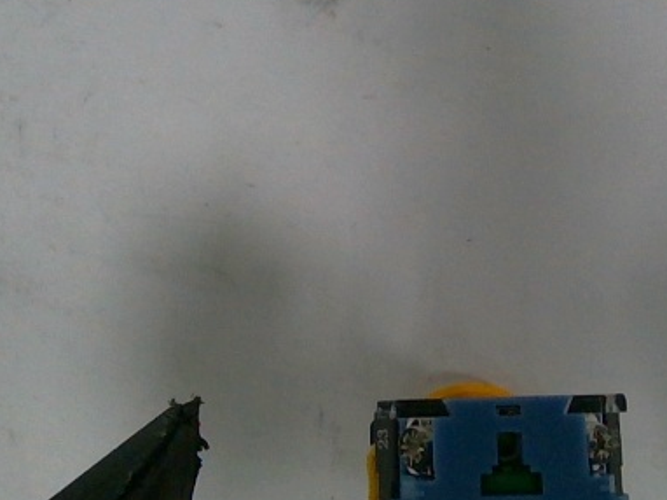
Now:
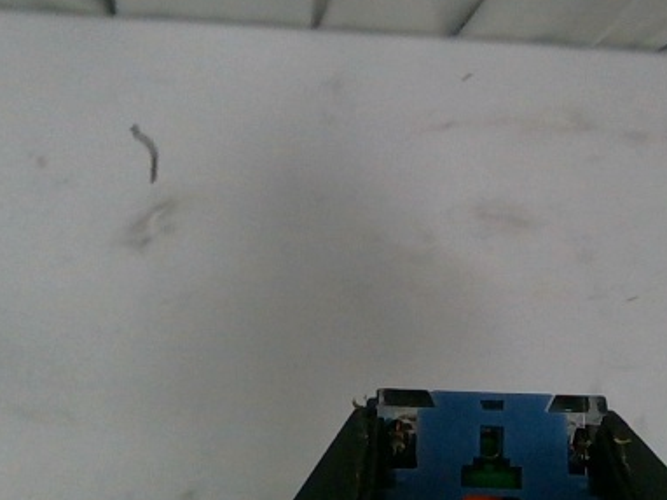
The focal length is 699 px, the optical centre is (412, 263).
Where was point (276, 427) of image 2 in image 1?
[553, 313]
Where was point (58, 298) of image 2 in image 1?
[205, 86]
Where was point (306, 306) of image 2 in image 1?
[600, 110]
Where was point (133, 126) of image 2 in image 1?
out of view
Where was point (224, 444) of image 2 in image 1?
[468, 337]
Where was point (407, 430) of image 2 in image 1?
on the gripper
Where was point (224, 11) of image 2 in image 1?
out of view
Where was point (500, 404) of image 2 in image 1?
on the gripper
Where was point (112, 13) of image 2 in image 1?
out of view
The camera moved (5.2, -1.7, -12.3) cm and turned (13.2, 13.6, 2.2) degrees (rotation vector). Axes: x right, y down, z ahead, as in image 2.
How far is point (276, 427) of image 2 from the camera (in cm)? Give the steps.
Match in image 1: (553, 313)
Lens distortion: small
With the camera's turn undone = (553, 313) rotated by (-13.2, -13.6, -2.2) degrees = (392, 476)
Shift in x = 392 - 276 = 116 px
Pixels from centre = 392 - 412 = -20 px
Depth = (focal length * move right - pixels from centre * move ahead) / shift = (699 * 5.2 - (-20) * (-12.3)) / 116 = (3634.8 - 246) / 116 = 3388.8 / 116 = 29.2 cm
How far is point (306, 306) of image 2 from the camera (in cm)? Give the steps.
Match in image 1: (600, 110)
Lens distortion: small
With the camera's turn undone = (600, 110) rotated by (-13.2, -13.6, -2.2) degrees = (424, 273)
Shift in x = 424 - 306 = 118 px
Pixels from centre = 424 - 412 = 12 px
Depth = (focal length * move right - pixels from centre * move ahead) / shift = (699 * 5.2 - 12 * (-12.3)) / 118 = (3634.8 - (-147.6)) / 118 = 3782.4 / 118 = 32.1 cm
